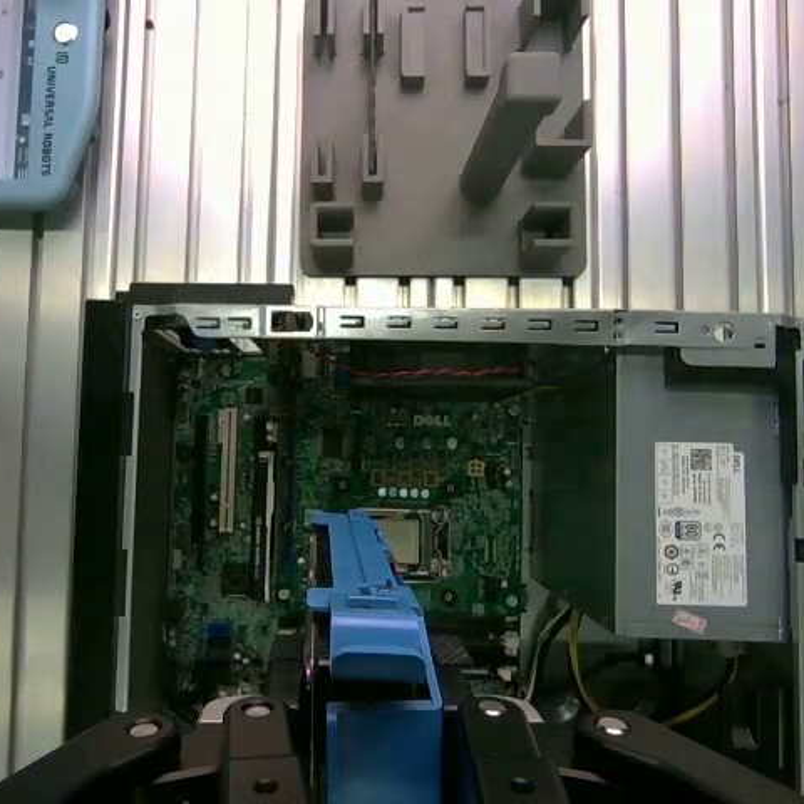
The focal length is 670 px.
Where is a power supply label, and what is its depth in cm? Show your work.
Position in the image: (700, 543)
Endpoints: (700, 443), (700, 605)
Size in pixels = 605 − 443 = 162 px
True size ≈ 7.8 cm
Depth = focal length × true size ÷ size in pixels = 670 × 7.8 ÷ 162 = 32.3 cm
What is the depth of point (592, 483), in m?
0.351
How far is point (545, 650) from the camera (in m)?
0.449
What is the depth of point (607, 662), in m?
0.458
